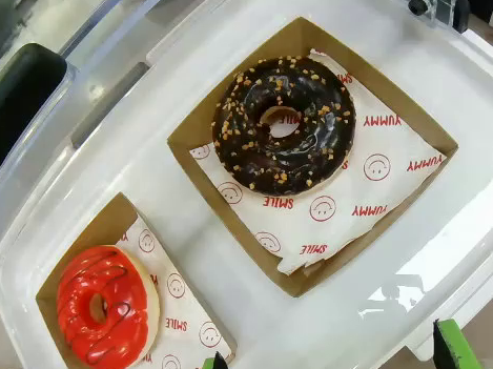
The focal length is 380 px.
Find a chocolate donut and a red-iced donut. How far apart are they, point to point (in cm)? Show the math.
Chocolate donut: at (285, 165), depth ≈ 22.5 cm
Red-iced donut: at (107, 296), depth ≈ 24.0 cm
Gap across the image ≈ 15.0 cm
Depth gap = 24.0 - 22.5 = 1.5 cm
Total distance = sqrt(gap across the image^2 + depth gap^2) = sqrt(15.0^2 + 1.5^2) = 15.1 cm
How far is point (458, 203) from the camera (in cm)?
22.2
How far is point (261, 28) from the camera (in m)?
0.270
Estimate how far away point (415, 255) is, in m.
0.225
